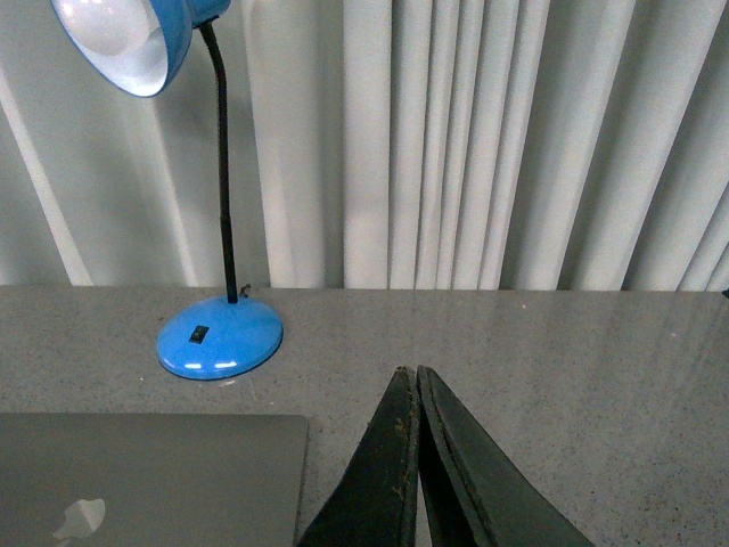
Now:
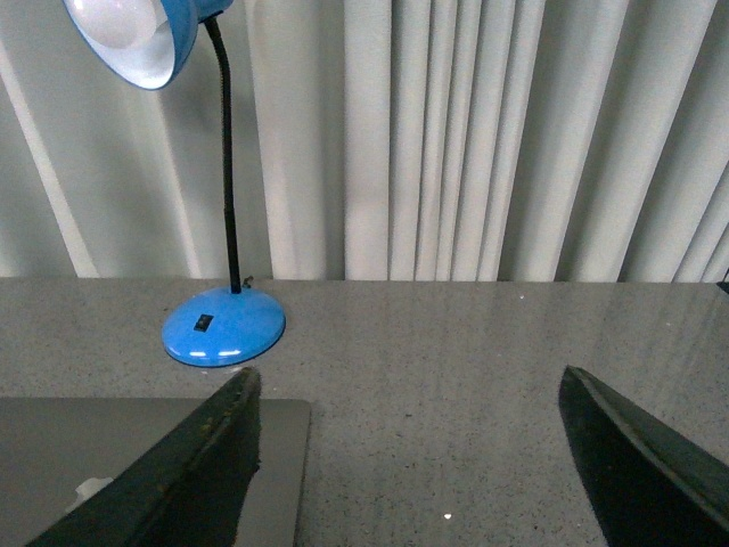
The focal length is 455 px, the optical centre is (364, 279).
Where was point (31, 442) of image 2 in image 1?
[19, 460]
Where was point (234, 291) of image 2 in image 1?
[230, 300]
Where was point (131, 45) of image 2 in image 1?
[124, 51]
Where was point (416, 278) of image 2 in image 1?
[416, 287]
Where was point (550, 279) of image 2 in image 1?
[553, 288]
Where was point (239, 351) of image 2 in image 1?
[236, 363]
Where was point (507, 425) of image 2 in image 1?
[510, 442]
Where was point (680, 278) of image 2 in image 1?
[685, 287]
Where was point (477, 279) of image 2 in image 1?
[479, 288]
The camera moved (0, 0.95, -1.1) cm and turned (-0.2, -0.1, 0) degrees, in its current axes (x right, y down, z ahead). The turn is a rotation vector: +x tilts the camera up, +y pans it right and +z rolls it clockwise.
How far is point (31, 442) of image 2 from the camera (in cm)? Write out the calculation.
Same point in image 1: (19, 460)
Lens distortion: small
Without the rotation = (19, 460) rotated by (0.2, 0.1, 0) degrees = (21, 458)
Disparity in y = 458 - 442 = 16 px
Pixels from centre = 458 - 279 = 179 px
Depth = (focal length * move down - pixels from centre * move ahead) / disparity = (455 * 0.95 - 179 * (-1.1)) / 16 = (432.25 - (-196.9)) / 16 = 629.15 / 16 = 39.3 cm
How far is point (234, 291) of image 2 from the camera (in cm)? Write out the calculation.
Same point in image 1: (230, 300)
Lens distortion: small
Without the rotation = (230, 300) rotated by (0.2, 0.1, 0) degrees = (231, 298)
Disparity in y = 298 - 291 = 7 px, too small to triangulate
Estimated depth ~ 54.7 cm
